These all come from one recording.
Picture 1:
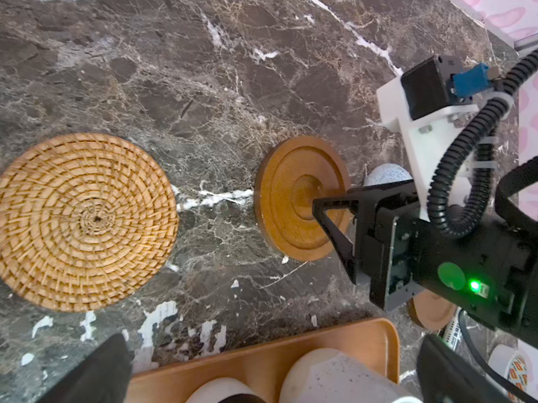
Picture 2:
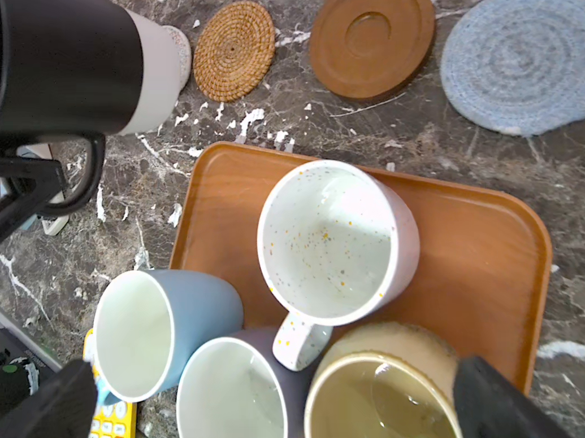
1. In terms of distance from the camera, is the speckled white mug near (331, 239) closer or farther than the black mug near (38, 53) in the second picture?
farther
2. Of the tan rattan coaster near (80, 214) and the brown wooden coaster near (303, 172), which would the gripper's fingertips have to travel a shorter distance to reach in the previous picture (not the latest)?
the tan rattan coaster
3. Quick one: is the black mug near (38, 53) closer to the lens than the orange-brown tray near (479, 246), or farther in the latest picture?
closer
